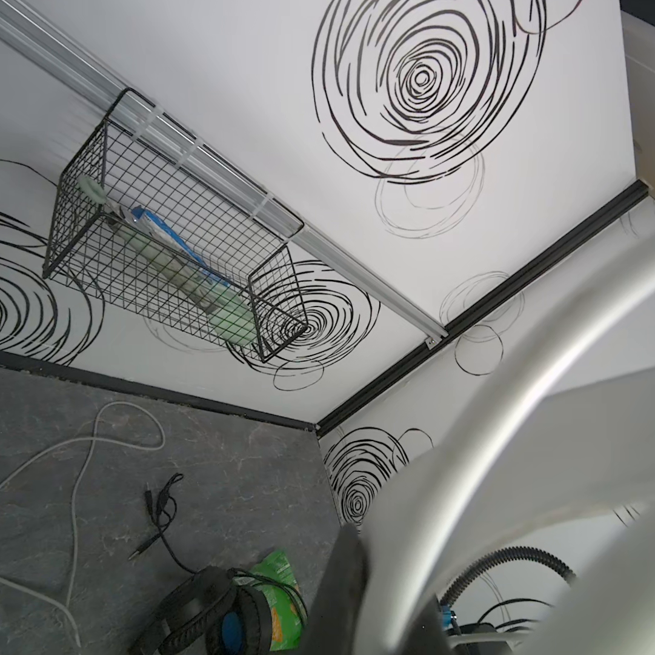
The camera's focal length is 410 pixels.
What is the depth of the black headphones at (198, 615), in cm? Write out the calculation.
True span ≈ 15.0 cm
Edges: (153, 615), (271, 615)
Span in the image = 271 - 153 = 118 px
Depth = focal length × true span / span in the image = 410 × 15.0 / 118 = 52.1 cm
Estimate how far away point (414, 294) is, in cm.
87.4
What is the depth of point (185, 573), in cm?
60.8
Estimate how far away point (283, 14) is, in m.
0.436
